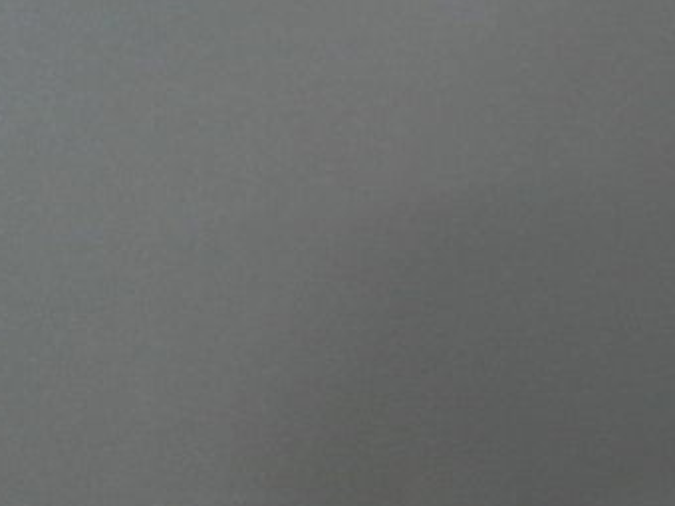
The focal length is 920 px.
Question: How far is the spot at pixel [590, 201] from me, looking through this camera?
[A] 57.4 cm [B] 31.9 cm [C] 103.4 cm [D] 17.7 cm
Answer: D

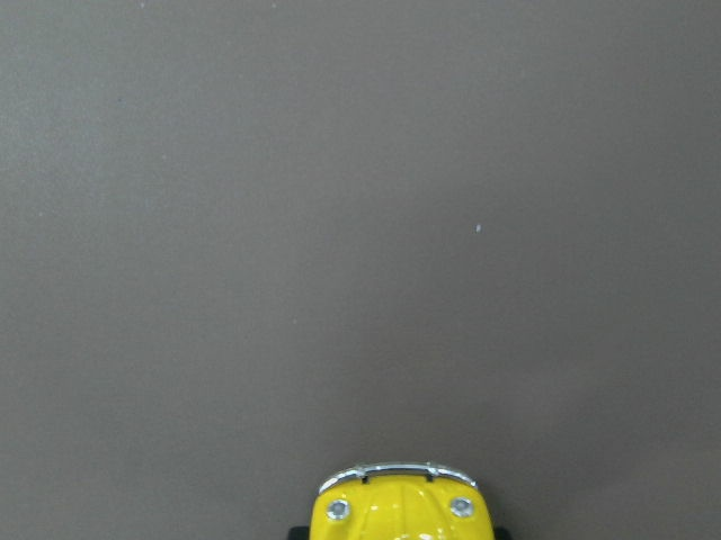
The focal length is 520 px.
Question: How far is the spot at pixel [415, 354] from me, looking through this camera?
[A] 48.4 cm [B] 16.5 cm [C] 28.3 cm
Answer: B

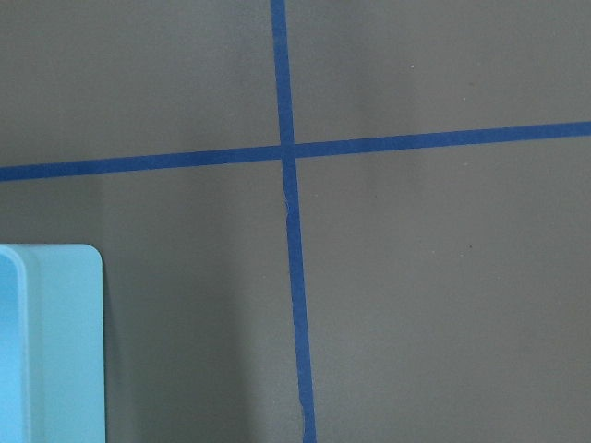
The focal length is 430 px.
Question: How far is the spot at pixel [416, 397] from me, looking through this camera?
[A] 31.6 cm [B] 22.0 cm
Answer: A

